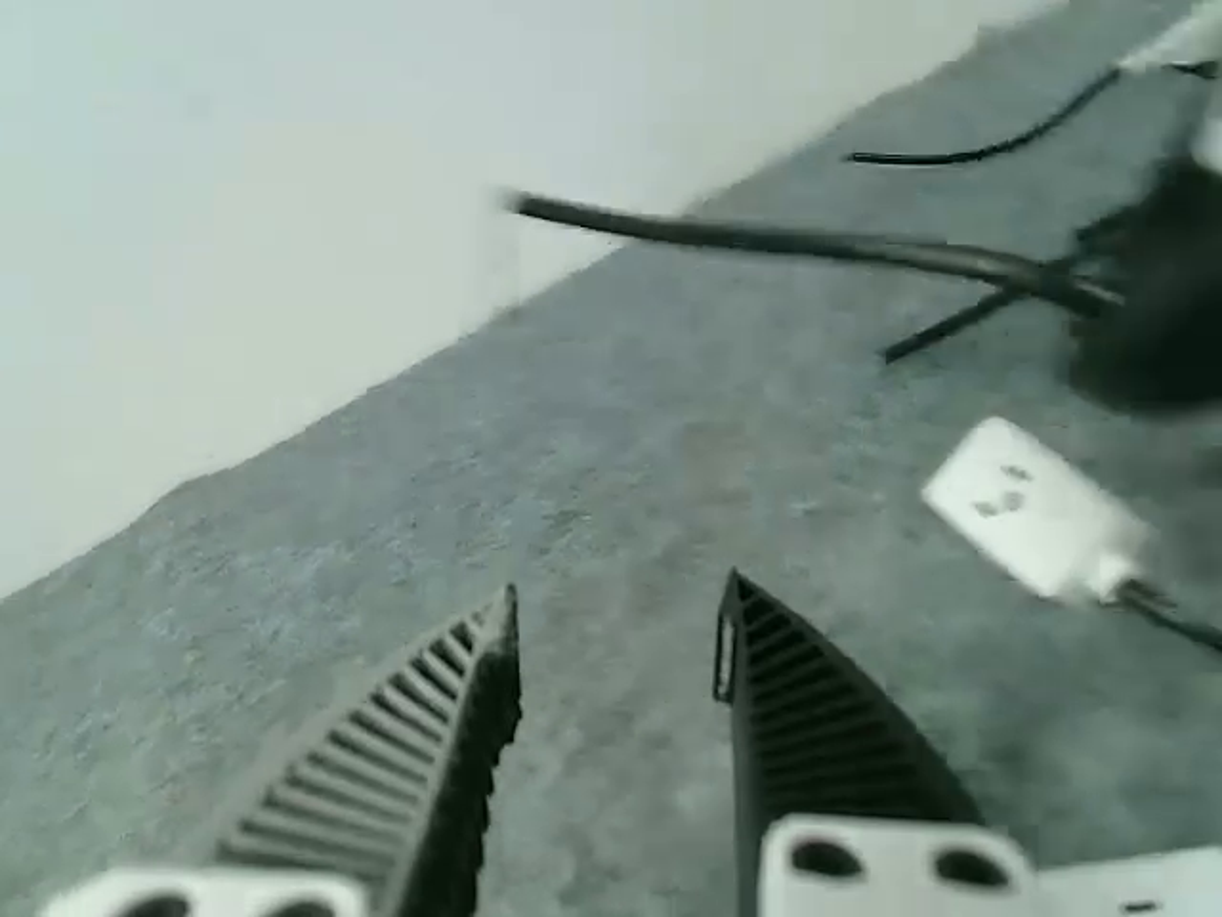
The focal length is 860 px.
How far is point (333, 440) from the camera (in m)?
0.43
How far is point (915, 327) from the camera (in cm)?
32.7
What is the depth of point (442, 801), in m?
0.09
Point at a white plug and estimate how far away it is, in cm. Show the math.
Location: (1033, 514)
Edges: (953, 452), (1123, 583)
Size in pixels = sqrt((1123 - 953)**2 + (583 - 452)**2) = 215 px
True size ~ 5.5 cm
Distance = focal length * true size / size in pixels = 860 * 5.5 / 215 = 22.0 cm
